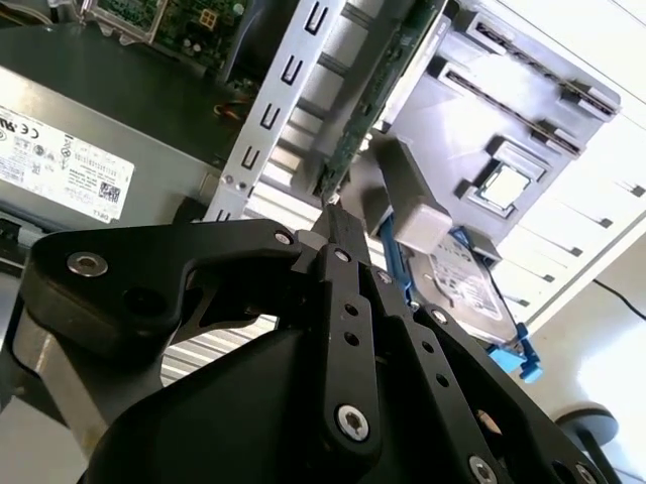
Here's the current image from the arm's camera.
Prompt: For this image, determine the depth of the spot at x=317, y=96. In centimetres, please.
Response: ~33.7 cm.

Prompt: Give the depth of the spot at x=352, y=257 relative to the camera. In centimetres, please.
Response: ~12.3 cm.

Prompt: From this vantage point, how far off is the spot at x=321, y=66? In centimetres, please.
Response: ~32.5 cm.

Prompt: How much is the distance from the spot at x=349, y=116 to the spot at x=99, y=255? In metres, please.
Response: ~0.295 m.

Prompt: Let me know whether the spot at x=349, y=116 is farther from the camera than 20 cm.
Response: Yes.

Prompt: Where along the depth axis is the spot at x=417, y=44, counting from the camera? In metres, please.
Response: ~0.245 m.

